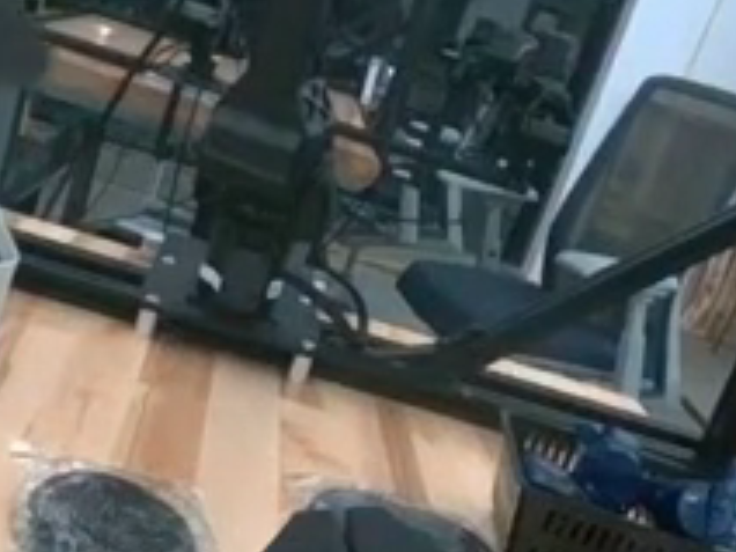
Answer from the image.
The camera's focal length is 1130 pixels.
Question: Which object has the greater depth, the spot at [644, 157] or the spot at [328, 418]? Return JSON.
Answer: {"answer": "spot at [644, 157]"}

Question: Which object has the greater depth, the spot at [341, 359] or the spot at [95, 456]? Return JSON.
Answer: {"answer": "spot at [341, 359]"}

Question: Which object has the greater depth, the spot at [22, 293] or the spot at [584, 50]? Return JSON.
Answer: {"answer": "spot at [584, 50]"}

Question: camera to the spot at [515, 220] distance pls
Give it in cm. Return JSON.
Answer: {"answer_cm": 325.5}

Question: What's the as-the-crow-flies distance from the spot at [515, 220] to the spot at [341, 359], in cm? Return JSON.
Answer: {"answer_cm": 252.3}

Question: I'd like to know the distance between the spot at [328, 418] and the spot at [95, 456]. Give it in cm. Return JSON.
Answer: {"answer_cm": 19.3}

Question: From the spot at [584, 50], how far is the spot at [22, 293], in cm? Return JSON.
Answer: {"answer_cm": 334.1}

